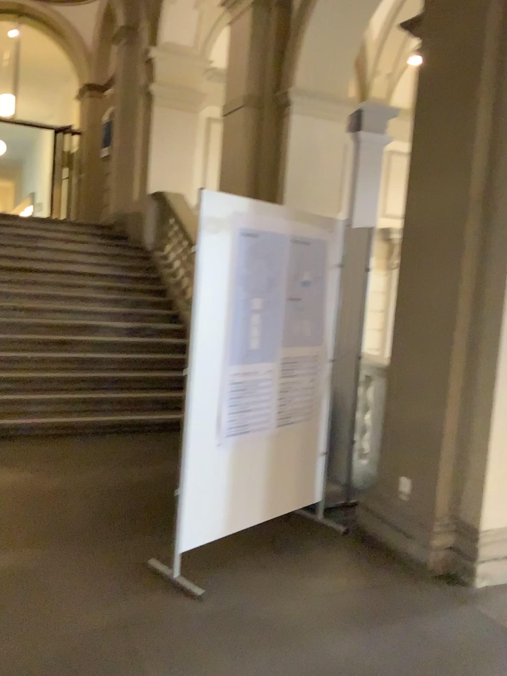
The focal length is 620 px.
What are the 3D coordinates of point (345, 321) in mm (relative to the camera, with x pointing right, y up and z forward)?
(620, 115, 4199)

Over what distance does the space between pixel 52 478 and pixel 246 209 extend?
2.44m

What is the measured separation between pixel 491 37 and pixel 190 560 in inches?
124

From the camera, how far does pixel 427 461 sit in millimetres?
3516

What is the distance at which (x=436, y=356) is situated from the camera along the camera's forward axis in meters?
3.50

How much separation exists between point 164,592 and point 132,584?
176 millimetres

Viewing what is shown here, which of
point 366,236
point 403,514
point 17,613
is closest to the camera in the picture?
point 17,613

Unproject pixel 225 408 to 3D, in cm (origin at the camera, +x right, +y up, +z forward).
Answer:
(-15, -37, 325)

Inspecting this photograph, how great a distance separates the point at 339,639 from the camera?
8.93ft

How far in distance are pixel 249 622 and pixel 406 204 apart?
2472 millimetres

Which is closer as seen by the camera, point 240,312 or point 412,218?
point 240,312

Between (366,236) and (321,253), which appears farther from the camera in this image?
(366,236)

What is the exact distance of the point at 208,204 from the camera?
3.03m

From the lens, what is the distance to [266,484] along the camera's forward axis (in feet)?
11.9

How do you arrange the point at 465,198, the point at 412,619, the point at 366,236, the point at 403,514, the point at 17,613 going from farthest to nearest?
the point at 366,236, the point at 403,514, the point at 465,198, the point at 412,619, the point at 17,613

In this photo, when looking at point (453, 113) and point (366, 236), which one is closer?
point (453, 113)

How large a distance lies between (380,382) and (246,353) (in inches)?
57.9

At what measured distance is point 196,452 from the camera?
10.3 ft

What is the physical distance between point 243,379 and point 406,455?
110 cm

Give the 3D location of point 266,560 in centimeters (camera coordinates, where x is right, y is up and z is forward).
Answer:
(7, -121, 341)

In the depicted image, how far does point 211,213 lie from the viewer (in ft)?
9.95

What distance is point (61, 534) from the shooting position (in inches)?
139

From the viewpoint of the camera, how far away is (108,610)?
2791mm
